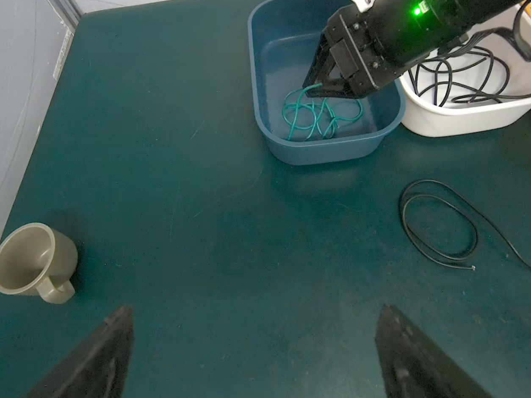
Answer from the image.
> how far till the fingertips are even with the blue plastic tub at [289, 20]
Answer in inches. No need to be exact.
16 in
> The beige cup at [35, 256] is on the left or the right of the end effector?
Left
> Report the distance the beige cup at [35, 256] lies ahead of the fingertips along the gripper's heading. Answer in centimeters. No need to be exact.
19 cm
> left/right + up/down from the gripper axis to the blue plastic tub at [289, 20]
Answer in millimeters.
Right by 64 mm and up by 74 mm
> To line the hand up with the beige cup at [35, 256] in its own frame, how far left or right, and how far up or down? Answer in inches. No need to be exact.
Left by 10 in and down by 6 in
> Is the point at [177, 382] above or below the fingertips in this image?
Below
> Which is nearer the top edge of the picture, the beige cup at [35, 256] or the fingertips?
The beige cup at [35, 256]
